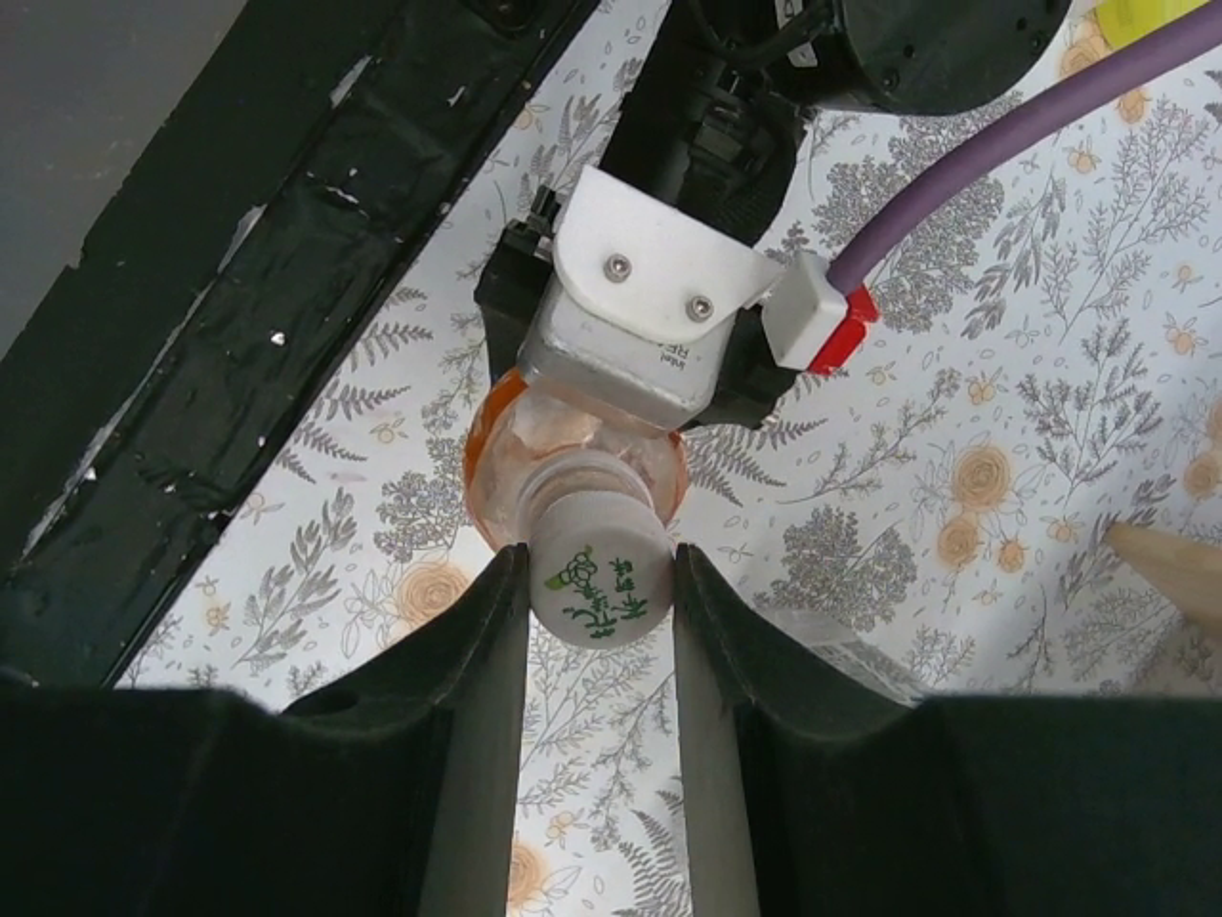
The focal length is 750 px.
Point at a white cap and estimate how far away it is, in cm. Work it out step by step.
Location: (600, 545)
Edges: (601, 491), (601, 648)
Apparent size = 648 − 491 = 157 px
Actual size ≈ 3.0 cm
Distance from the camera = focal length × actual size ÷ apparent size = 750 × 3.0 ÷ 157 = 14.3 cm
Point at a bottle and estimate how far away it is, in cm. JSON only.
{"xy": [566, 482], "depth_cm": 15.2}
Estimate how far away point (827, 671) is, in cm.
8.6
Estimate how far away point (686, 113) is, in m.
0.221
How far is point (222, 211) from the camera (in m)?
0.357
